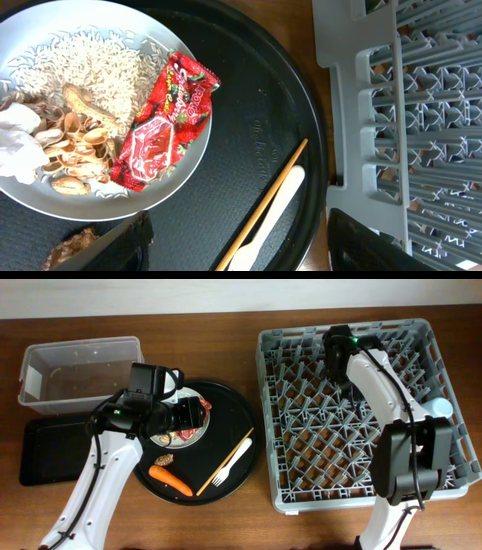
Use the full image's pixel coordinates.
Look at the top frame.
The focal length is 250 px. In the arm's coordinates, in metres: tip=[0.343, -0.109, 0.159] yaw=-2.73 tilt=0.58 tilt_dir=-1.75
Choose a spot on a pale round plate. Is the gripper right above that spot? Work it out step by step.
Pale round plate: pixel (151, 193)
Where the gripper would land: (186, 173)
Gap right in the image ≈ -0.031 m
Gap up in the image ≈ -0.018 m
Image right, in the arm's axes = (cos(yaw), sin(yaw)) = (cos(-2.73), sin(-2.73)) = (-0.916, -0.400)
Image up, in the arm's axes = (-sin(yaw), cos(yaw)) = (0.400, -0.916)
Move = gap right × image right + gap up × image up = -0.031 × (-0.916, -0.400) + (-0.018) × (0.400, -0.916) = (0.021, 0.029) m
Target = tip + move = (0.343, -0.109) + (0.021, 0.029) = (0.364, -0.080) m
Distance to move = √(0.021² + 0.029²) = 0.036 m
Lined up (within 0.02 m)? 0.036 ≥ 0.02, so no
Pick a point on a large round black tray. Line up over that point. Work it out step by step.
Large round black tray: pixel (248, 90)
Where the gripper would land: (186, 173)
Gap right in the image ≈ 0.069 m
Gap up in the image ≈ 0.089 m
Image right, in the arm's axes = (cos(yaw), sin(yaw)) = (cos(-2.73), sin(-2.73)) = (-0.916, -0.400)
Image up, in the arm's axes = (-sin(yaw), cos(yaw)) = (0.400, -0.916)
Move = gap right × image right + gap up × image up = 0.069 × (-0.916, -0.400) + 0.089 × (0.400, -0.916) = (-0.028, -0.109) m
Target = tip + move = (0.343, -0.109) + (-0.028, -0.109) = (0.315, -0.218) m
Distance to move = √((-0.028)² + (-0.109)²) = 0.113 m
Lined up already (within 0.02 m)? 0.113 ≥ 0.02, so no
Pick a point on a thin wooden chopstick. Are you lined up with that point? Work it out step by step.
Thin wooden chopstick: pixel (280, 177)
Where the gripper would land: (186, 173)
Gap right in the image ≈ 0.110 m
Gap up in the image ≈ -0.010 m
Image right, in the arm's axes = (cos(yaw), sin(yaw)) = (cos(-2.73), sin(-2.73)) = (-0.916, -0.400)
Image up, in the arm's axes = (-sin(yaw), cos(yaw)) = (0.400, -0.916)
Move = gap right × image right + gap up × image up = 0.110 × (-0.916, -0.400) + (-0.010) × (0.400, -0.916) = (-0.105, -0.035) m
Target = tip + move = (0.343, -0.109) + (-0.105, -0.035) = (0.238, -0.144) m
Distance to move = √((-0.105)² + (-0.035)²) = 0.111 m
Lined up (within 0.02 m)? 0.111 ≥ 0.02, so no
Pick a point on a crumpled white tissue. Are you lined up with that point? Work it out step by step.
Crumpled white tissue: pixel (17, 143)
Where the gripper would land: (186, 173)
Gap right in the image ≈ -0.122 m
Gap up in the image ≈ 0.028 m
Image right, in the arm's axes = (cos(yaw), sin(yaw)) = (cos(-2.73), sin(-2.73)) = (-0.916, -0.400)
Image up, in the arm's axes = (-sin(yaw), cos(yaw)) = (0.400, -0.916)
Move = gap right × image right + gap up × image up = -0.122 × (-0.916, -0.400) + 0.028 × (0.400, -0.916) = (0.123, 0.023) m
Target = tip + move = (0.343, -0.109) + (0.123, 0.023) = (0.466, -0.086) m
Distance to move = √(0.123² + 0.023²) = 0.125 m
Lined up (within 0.02 m)? 0.125 ≥ 0.02, so no
